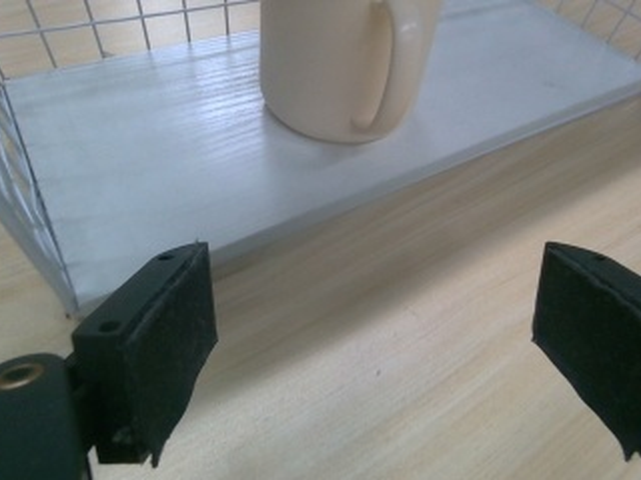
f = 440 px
Operator: Which has the larger depth value, pixel column 201, row 279 or the cream mug seen at column 347, row 65?
Robot: the cream mug seen at column 347, row 65
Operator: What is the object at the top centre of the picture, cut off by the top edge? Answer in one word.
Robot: Mug
Operator: Pixel column 219, row 215 is how far from the cream mug seen at column 347, row 65? Answer in cm.
Robot: 8.3cm
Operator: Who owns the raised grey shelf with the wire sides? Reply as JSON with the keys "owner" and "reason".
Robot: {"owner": null, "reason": "The photo doesn't show who owns the shelf, so I can't tell."}
Operator: How far apart, point to point, are pixel column 255, row 393 and pixel column 305, row 241? Answer in cm.
Robot: 7.3cm
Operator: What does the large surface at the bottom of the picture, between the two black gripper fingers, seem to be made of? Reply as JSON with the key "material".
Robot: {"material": "wood or wood-effect laminate"}
